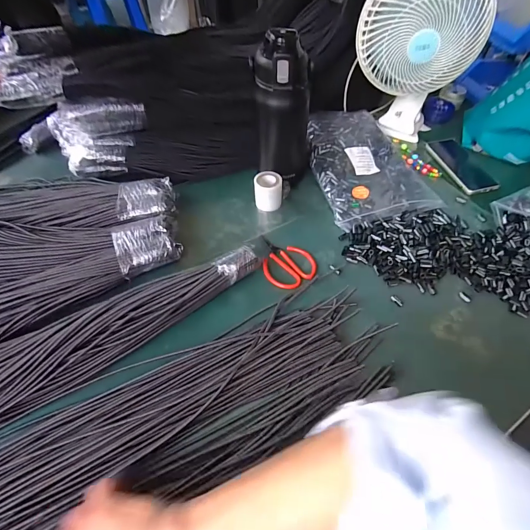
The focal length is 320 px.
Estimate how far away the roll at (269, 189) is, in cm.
55.5
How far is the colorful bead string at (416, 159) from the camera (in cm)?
66.7
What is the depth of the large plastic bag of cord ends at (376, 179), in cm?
61.4
